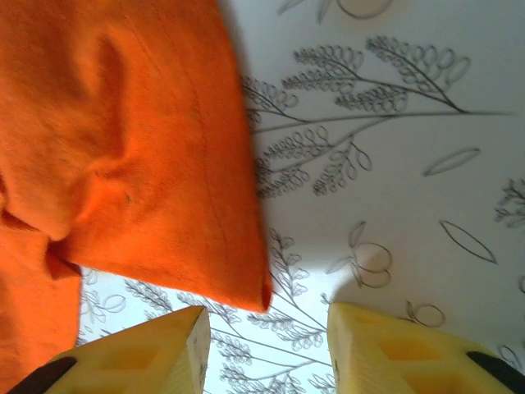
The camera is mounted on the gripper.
> How far do the arm's fingertips sit from the orange fabric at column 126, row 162 (millimeters)? Answer in JSON.
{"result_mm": 65}
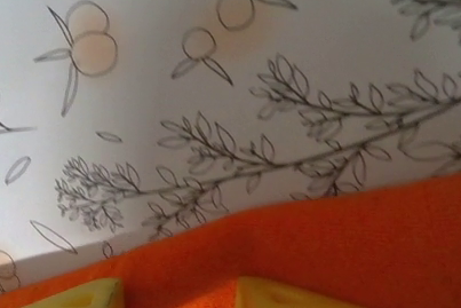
> How far do the arm's fingertips sit from the orange fabric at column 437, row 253 (millimeters)? Answer in JSON.
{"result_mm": 49}
